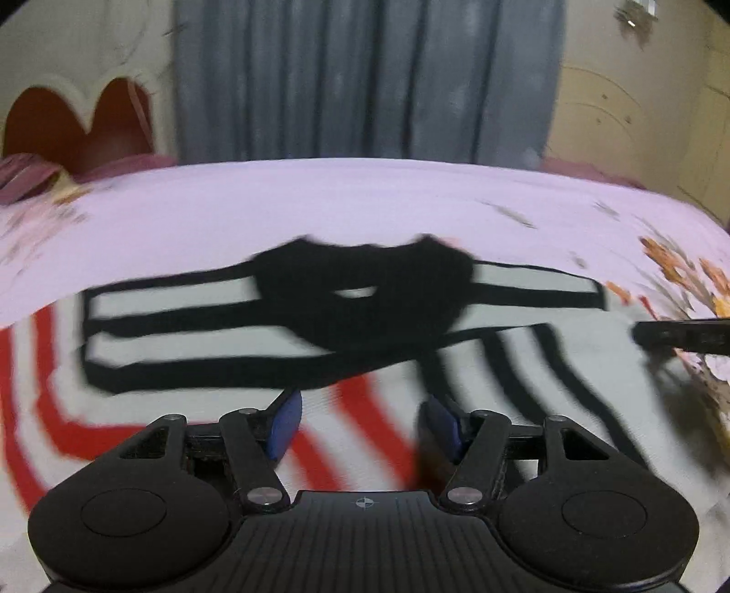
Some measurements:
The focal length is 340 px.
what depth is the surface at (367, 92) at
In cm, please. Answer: 113
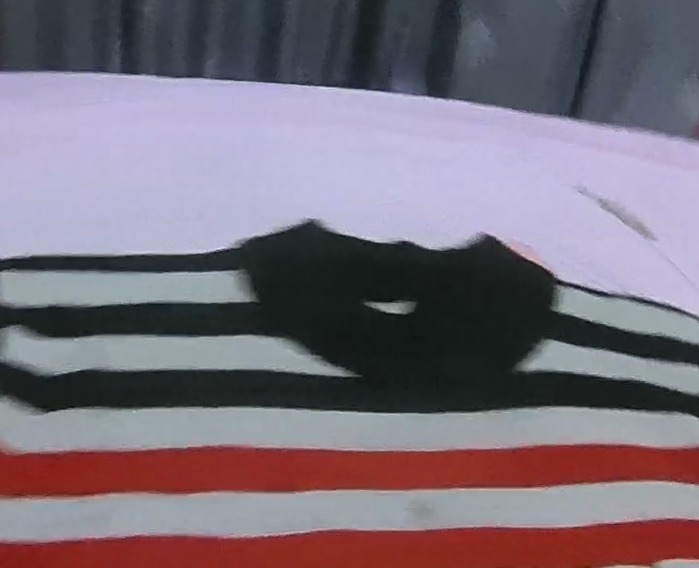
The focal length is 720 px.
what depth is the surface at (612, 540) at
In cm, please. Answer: 24
